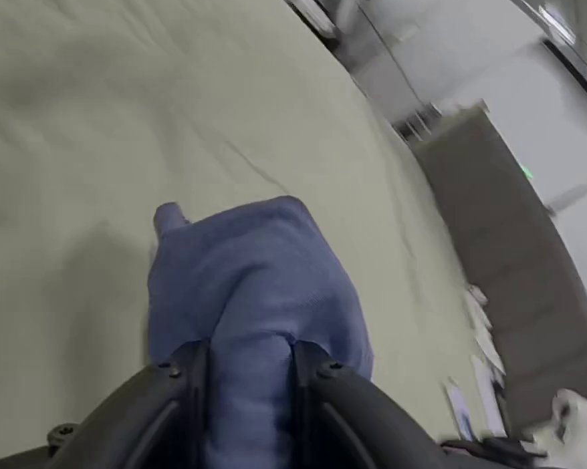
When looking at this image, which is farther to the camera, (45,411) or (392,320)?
(392,320)

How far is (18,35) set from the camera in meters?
0.163

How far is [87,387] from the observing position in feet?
0.457

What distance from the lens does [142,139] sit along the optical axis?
0.229 metres

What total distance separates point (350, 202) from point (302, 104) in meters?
0.166

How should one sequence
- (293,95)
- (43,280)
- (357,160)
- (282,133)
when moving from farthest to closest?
(357,160) > (293,95) > (282,133) > (43,280)

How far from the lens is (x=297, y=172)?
16.53 inches

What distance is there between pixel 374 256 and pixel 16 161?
1.488ft

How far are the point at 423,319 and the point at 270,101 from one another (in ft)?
1.361

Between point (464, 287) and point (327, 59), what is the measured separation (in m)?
0.789

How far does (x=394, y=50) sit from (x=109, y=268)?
12.108 feet

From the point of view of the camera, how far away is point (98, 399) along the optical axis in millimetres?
141

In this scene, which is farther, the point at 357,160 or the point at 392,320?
the point at 357,160

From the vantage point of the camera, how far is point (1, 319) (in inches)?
4.67

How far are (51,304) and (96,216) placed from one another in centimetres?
5.6

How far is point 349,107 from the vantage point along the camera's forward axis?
86.9 centimetres

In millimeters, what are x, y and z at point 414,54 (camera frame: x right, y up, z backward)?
(1142, 1601, -3094)

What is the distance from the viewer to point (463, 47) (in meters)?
2.773

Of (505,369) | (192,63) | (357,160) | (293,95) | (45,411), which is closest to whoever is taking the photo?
(45,411)

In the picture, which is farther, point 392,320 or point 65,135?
point 392,320

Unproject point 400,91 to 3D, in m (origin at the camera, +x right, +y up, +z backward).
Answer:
(0.954, 1.211, -3.064)

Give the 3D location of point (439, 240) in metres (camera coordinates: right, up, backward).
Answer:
(0.424, -0.026, -1.060)

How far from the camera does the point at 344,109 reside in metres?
0.815
